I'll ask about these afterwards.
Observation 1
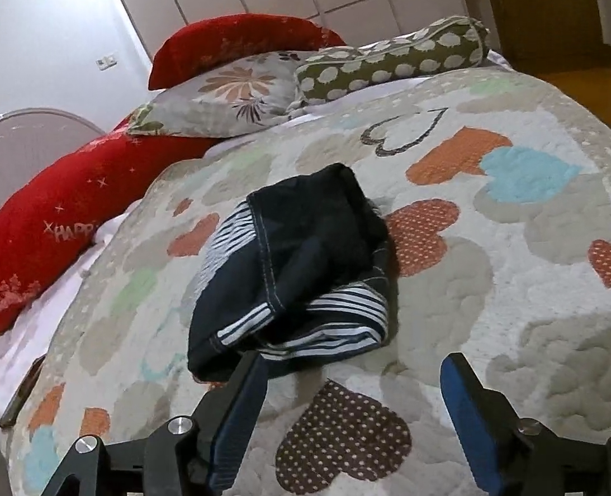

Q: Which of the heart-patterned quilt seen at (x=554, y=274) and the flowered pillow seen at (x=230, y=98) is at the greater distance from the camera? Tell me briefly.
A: It's the flowered pillow.
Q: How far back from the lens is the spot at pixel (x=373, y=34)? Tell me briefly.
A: About 176.8 cm from the camera.
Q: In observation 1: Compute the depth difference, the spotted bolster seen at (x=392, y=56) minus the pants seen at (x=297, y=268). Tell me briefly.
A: Approximately 37.6 cm.
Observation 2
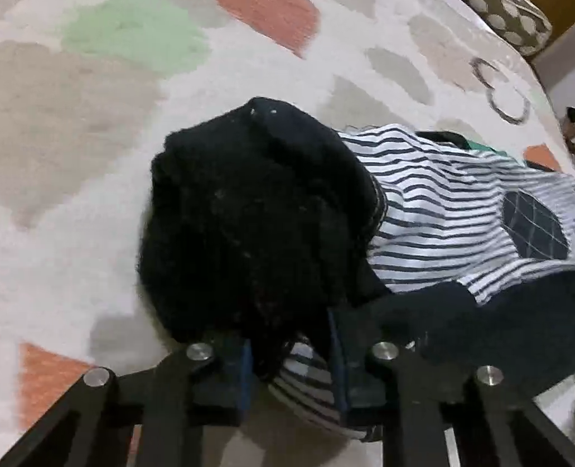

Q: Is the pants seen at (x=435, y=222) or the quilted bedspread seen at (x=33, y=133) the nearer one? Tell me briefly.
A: The quilted bedspread is nearer the lens.
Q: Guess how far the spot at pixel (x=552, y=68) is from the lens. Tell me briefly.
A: About 199.6 cm.
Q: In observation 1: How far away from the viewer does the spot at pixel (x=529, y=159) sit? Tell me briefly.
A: Maybe 26.4 cm.
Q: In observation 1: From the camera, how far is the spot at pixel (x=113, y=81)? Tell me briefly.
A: 179.0 cm.
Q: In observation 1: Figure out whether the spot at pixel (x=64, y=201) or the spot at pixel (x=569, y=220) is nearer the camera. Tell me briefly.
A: The spot at pixel (x=569, y=220) is in front.
